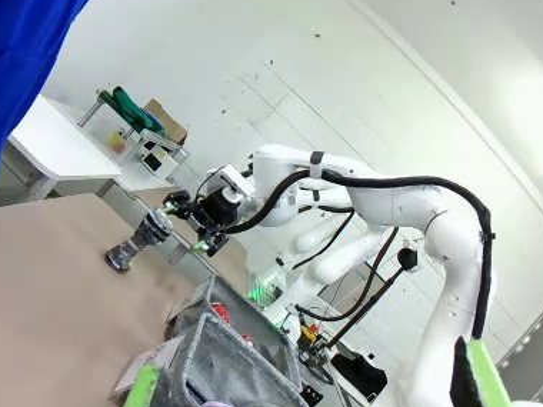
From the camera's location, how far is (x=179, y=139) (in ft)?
9.119

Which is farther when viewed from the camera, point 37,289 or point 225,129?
point 225,129

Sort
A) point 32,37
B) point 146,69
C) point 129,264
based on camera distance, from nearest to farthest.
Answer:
point 32,37 < point 129,264 < point 146,69

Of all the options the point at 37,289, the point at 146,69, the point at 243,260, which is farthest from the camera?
the point at 146,69

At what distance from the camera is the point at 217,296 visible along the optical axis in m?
1.042

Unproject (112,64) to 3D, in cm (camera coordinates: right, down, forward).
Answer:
(-105.6, -94.5, 329.8)

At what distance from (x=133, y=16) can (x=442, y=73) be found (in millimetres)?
2213

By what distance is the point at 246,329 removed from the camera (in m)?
1.053

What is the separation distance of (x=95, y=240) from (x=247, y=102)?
288.2 centimetres

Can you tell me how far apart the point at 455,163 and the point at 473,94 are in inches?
21.62

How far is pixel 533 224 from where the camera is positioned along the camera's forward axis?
12.754ft

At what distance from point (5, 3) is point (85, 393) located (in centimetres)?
40.3

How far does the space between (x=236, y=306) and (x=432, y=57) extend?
308.9 cm

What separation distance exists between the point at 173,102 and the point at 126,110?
1.594m

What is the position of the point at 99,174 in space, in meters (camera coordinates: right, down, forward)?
(-0.463, -0.080, 1.347)

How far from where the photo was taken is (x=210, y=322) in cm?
72.2

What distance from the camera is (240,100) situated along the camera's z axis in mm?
3660

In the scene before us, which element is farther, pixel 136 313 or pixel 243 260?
pixel 243 260

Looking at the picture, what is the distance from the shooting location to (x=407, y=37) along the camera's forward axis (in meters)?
3.628

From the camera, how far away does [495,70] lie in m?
3.080

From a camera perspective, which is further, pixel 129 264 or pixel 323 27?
pixel 323 27

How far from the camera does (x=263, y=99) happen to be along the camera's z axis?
3675 mm

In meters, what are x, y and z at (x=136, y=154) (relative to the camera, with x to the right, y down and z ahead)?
(-0.686, -0.253, 2.581)
